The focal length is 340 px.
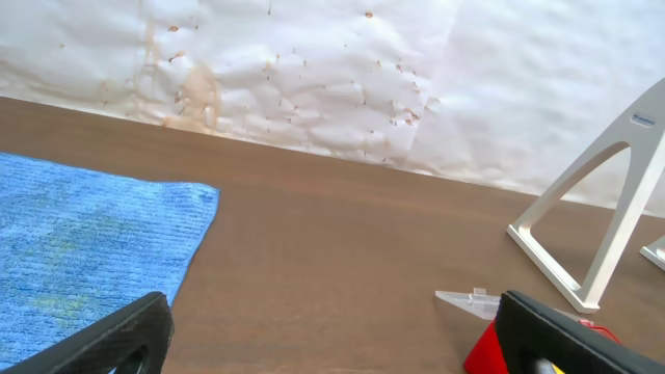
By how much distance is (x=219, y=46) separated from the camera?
0.528 metres

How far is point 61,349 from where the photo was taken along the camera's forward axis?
6.8cm

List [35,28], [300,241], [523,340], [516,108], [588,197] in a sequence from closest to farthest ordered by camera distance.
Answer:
[523,340]
[300,241]
[35,28]
[516,108]
[588,197]

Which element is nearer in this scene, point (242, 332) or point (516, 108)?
point (242, 332)

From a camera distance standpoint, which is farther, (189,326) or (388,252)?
(388,252)

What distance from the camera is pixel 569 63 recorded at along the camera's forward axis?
61.5 centimetres

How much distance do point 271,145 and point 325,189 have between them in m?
0.153

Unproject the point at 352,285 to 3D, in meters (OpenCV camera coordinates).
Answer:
(0.029, 0.103, 0.357)

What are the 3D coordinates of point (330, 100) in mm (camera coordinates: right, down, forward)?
(9, -153, 587)

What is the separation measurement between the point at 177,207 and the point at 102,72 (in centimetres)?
30.3

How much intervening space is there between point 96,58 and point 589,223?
929 mm

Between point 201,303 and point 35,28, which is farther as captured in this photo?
point 35,28

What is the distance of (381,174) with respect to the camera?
62.0cm

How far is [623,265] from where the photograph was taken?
55.0cm

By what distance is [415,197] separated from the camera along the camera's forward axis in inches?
22.59

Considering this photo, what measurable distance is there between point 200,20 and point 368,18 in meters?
0.261

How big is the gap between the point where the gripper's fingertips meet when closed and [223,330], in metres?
0.212

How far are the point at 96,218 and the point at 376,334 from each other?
30.1cm

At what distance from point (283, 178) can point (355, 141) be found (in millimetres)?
179

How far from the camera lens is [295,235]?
40.5cm

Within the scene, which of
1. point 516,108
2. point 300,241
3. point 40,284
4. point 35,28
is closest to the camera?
point 40,284

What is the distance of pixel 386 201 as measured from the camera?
0.537 m

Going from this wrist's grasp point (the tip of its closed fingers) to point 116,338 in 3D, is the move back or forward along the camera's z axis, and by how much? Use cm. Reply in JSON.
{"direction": "back", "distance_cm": 1.8}

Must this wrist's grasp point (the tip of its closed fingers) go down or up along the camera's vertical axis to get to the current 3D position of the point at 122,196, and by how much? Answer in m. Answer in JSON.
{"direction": "up", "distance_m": 0.026}

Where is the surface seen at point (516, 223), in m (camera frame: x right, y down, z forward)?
(0.307, 0.057, 0.539)

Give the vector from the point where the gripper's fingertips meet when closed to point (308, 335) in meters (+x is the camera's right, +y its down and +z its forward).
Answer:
(-0.016, 0.091, 0.194)

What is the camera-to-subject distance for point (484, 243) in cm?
49.9
